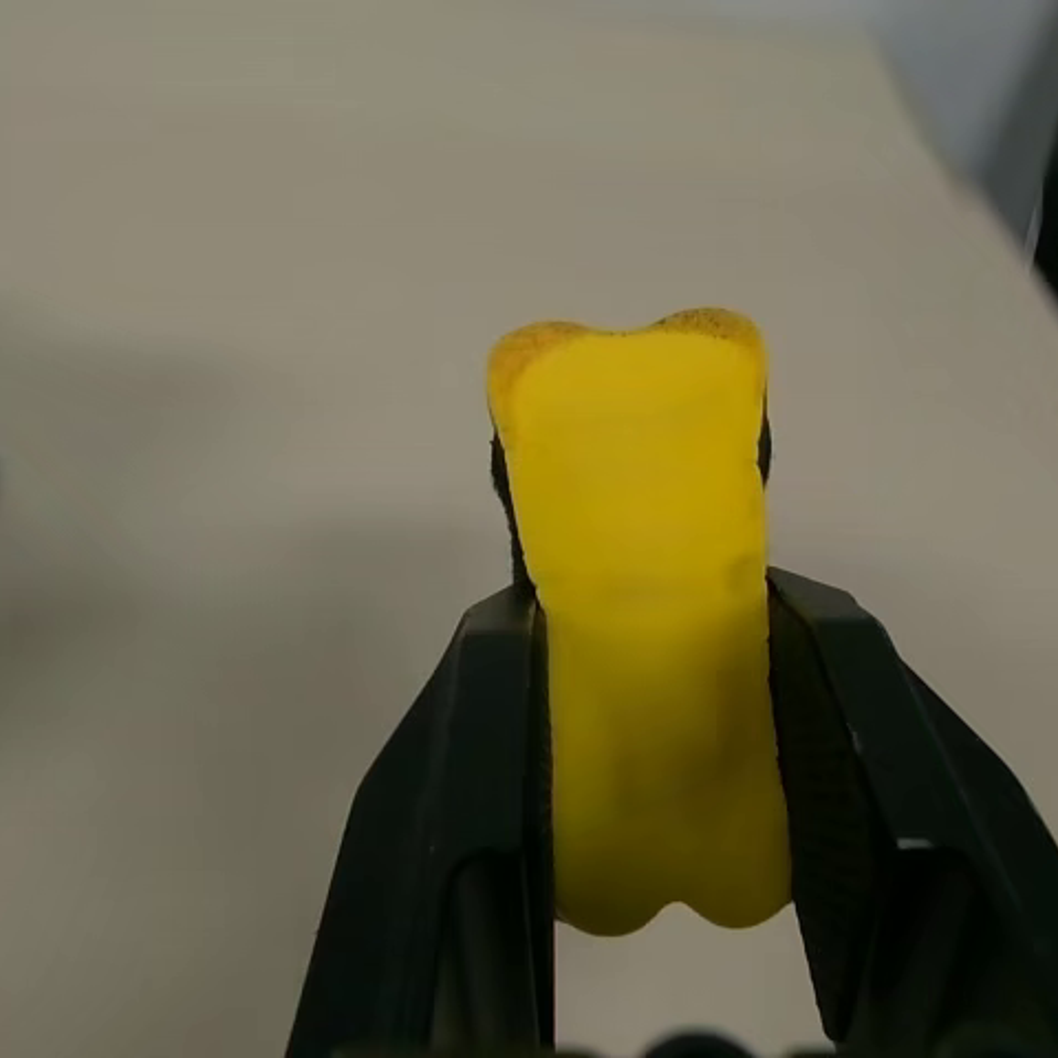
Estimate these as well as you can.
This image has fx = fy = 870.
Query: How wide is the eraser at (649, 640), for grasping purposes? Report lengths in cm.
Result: 2.2 centimetres
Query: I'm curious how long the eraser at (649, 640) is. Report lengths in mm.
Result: 60 millimetres
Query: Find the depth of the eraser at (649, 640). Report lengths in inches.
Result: 3.4 inches
